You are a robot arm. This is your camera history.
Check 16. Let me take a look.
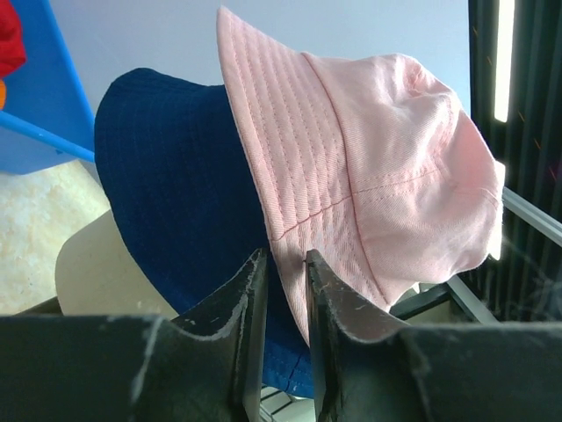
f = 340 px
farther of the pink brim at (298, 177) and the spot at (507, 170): spot at (507, 170)
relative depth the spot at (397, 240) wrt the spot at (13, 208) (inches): -12.1
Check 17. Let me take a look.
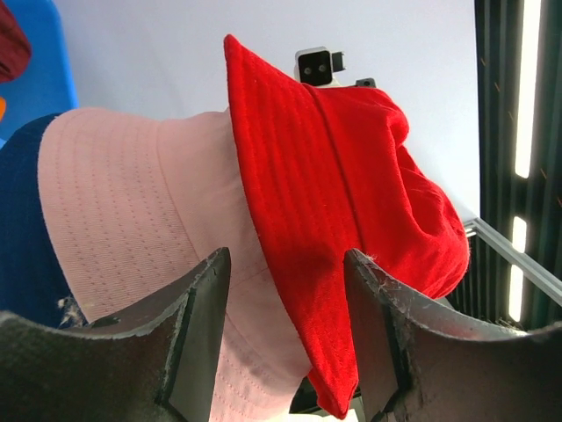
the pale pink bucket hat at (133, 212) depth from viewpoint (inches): 5.9
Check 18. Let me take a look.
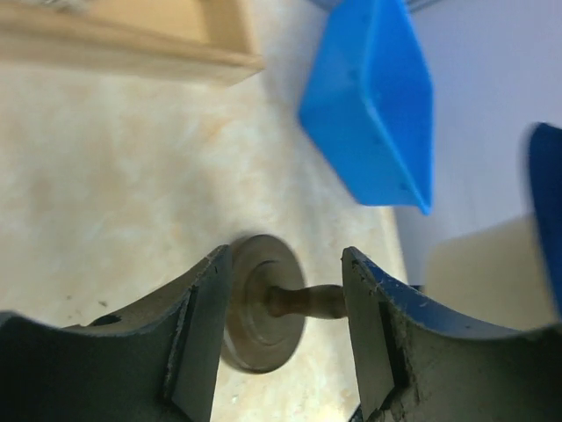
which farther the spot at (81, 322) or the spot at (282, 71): spot at (282, 71)
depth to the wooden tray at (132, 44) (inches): 10.2
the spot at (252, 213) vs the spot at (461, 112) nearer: spot at (252, 213)
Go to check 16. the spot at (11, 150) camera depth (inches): 16.8
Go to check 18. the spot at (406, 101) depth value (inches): 31.5
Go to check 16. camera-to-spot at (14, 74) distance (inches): 21.7
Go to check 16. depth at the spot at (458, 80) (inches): 35.7
